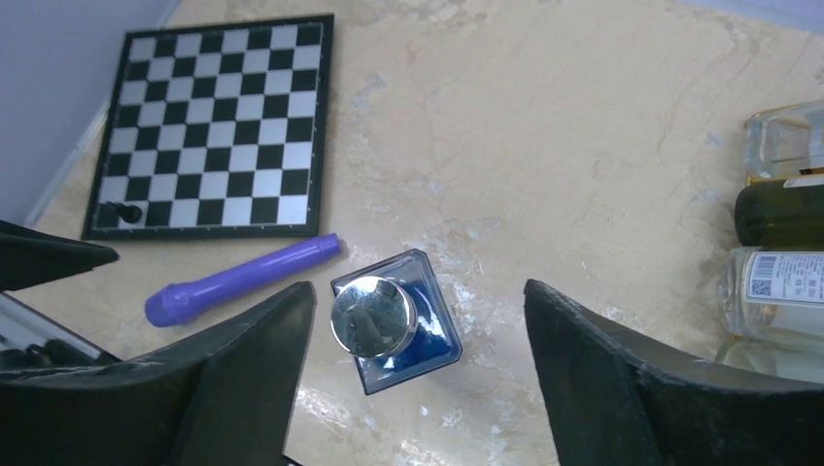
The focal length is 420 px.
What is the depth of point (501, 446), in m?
0.432
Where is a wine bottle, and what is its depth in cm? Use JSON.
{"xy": [779, 204], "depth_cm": 38.8}
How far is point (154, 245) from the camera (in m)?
0.537
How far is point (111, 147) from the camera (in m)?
0.561
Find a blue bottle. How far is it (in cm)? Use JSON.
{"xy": [393, 327], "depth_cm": 17.2}
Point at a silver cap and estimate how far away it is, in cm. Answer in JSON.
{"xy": [373, 308], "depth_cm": 17.5}
